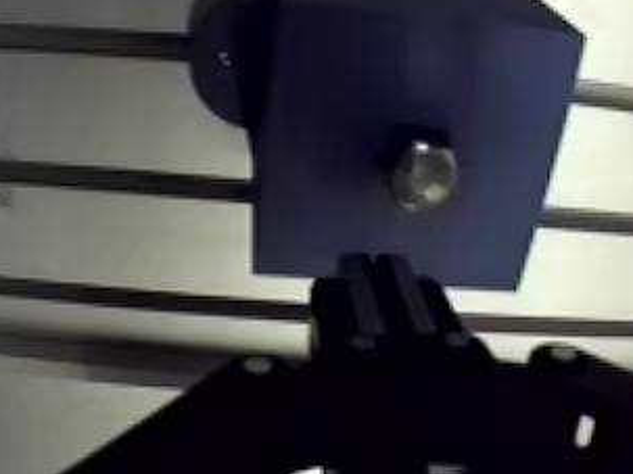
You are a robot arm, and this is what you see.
Query: Let me know the depth of point (61, 412). (in cm)
Result: 30.9
Query: I'd like the distance from the camera to the blue block @ (395, 59). (in cm)
Result: 18.4
Query: Who's farther from the camera here, point (19, 418) or point (278, 147)?
Result: point (19, 418)
Query: What's the depth of point (556, 337) in this frame (cm)?
Result: 32.5
Query: How far does point (429, 136) lie from the point of view of this shot (cm)?
Result: 19.4
